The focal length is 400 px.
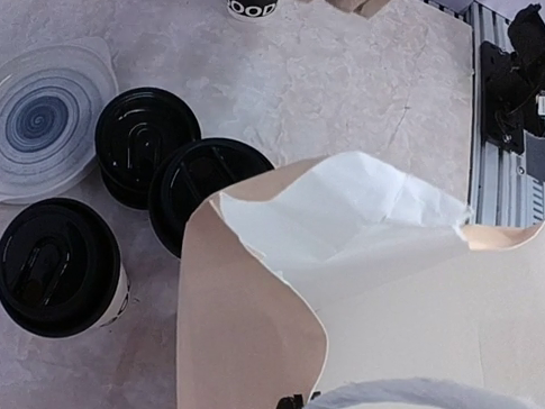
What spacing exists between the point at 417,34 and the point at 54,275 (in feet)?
1.76

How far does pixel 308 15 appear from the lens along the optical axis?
485mm

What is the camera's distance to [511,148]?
17.89 inches

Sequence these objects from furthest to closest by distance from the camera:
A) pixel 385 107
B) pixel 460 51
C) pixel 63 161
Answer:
pixel 460 51 > pixel 385 107 > pixel 63 161

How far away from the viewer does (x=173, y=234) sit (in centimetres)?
25.5

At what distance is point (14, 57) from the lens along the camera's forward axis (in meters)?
0.37

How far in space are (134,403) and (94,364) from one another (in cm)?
4.8

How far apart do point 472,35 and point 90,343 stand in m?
0.66

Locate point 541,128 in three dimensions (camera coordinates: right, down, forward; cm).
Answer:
(39.6, -11.7, 48.9)

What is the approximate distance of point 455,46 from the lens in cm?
51.9

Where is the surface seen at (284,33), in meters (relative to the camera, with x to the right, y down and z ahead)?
(0.013, -0.213, 0.465)

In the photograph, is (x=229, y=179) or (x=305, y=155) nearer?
(x=229, y=179)

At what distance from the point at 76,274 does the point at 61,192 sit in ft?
0.53

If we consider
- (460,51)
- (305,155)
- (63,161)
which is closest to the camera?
(63,161)

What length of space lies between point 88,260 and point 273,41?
351 millimetres

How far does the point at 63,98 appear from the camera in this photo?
1.225ft

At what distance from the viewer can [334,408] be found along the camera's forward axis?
82 millimetres

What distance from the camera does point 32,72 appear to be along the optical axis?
0.38m

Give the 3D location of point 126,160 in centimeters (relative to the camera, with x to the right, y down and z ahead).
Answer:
(-12.0, -3.7, 31.1)

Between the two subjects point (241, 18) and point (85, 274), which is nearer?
point (85, 274)

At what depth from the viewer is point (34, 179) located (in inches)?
13.31

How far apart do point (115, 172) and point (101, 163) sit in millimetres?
13
